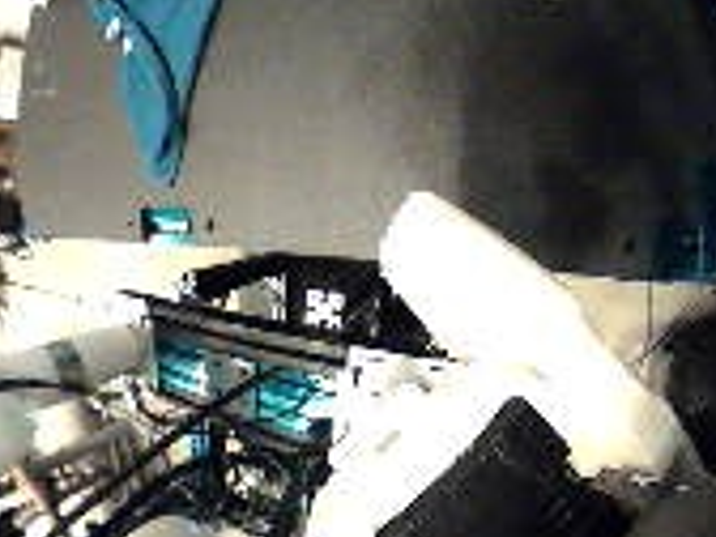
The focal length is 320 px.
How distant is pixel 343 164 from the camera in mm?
260

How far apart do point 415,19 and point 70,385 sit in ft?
1.931

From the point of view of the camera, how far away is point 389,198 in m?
0.255

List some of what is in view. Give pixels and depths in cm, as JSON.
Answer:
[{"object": "cloth", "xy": [164, 14], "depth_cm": 26.6}, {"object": "table", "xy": [389, 112], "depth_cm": 24.3}]

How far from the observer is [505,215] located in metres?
0.233

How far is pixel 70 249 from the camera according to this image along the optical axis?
161.2cm

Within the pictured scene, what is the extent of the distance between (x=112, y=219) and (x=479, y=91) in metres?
0.454

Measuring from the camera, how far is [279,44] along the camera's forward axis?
0.255 m

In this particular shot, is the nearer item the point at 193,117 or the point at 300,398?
the point at 193,117

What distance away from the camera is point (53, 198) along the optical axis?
404mm

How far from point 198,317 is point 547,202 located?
44.1 centimetres

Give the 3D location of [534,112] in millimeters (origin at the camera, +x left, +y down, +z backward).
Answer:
(-135, -108, -214)

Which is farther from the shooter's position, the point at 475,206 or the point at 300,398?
the point at 300,398

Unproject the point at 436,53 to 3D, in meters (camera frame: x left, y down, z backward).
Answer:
(-0.071, -0.163, -0.224)

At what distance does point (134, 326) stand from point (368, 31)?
1.749 ft

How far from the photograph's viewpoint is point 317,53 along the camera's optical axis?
0.816 feet

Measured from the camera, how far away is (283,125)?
269 mm

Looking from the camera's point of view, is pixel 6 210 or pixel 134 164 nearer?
pixel 134 164
